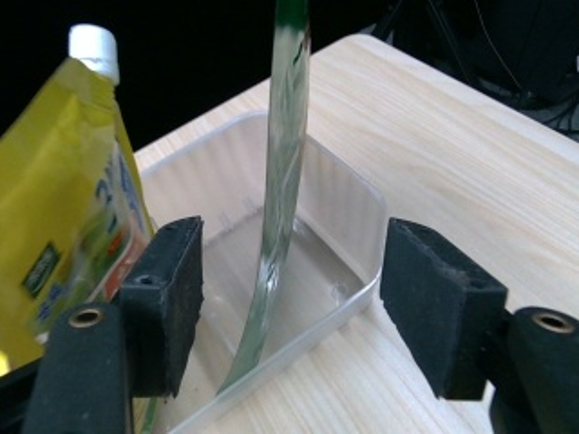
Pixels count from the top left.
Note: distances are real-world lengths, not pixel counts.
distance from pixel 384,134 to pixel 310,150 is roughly fourteen centimetres
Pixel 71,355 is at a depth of five centimetres.
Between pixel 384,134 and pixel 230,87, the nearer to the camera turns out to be pixel 384,134.
